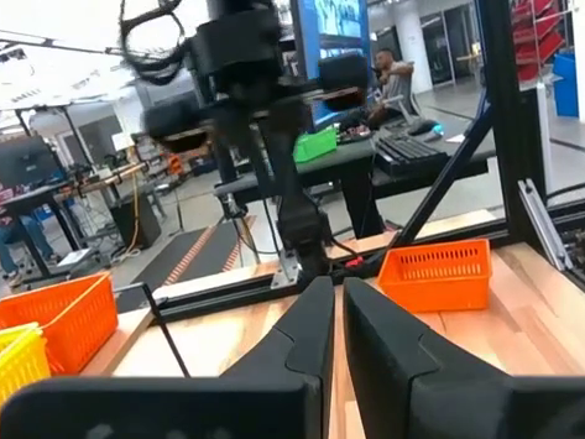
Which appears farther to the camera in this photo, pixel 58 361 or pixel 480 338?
pixel 480 338

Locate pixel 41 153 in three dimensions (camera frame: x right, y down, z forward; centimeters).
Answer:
(-226.7, -59.2, 364.7)

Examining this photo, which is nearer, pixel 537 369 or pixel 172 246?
pixel 537 369

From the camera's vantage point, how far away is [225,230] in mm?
3714

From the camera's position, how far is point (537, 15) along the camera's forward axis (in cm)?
427.4

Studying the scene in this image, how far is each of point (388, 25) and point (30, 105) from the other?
4071 millimetres

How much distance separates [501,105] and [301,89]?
39.3 cm

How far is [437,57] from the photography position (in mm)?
4458

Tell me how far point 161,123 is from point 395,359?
31.6cm

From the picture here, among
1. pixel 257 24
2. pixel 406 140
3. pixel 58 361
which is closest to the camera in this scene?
pixel 257 24

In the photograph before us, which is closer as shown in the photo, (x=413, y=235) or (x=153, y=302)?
(x=153, y=302)

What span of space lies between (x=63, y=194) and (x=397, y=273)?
3.81m

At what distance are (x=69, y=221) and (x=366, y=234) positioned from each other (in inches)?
141.13

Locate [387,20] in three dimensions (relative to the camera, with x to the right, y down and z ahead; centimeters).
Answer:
(102.7, -214.4, 428.6)

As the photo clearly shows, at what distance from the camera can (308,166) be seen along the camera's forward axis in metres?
1.02

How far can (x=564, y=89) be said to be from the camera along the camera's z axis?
154.66 inches

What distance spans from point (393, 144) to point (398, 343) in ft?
3.86

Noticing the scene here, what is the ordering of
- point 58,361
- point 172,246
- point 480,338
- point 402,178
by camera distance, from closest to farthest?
1. point 58,361
2. point 480,338
3. point 402,178
4. point 172,246

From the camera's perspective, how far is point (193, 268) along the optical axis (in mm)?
3050

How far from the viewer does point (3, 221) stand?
367.9 cm

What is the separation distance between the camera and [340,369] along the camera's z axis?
0.49m

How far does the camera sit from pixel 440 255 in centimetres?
63.2

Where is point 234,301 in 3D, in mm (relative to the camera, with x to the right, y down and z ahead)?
(-104, 147, 724)
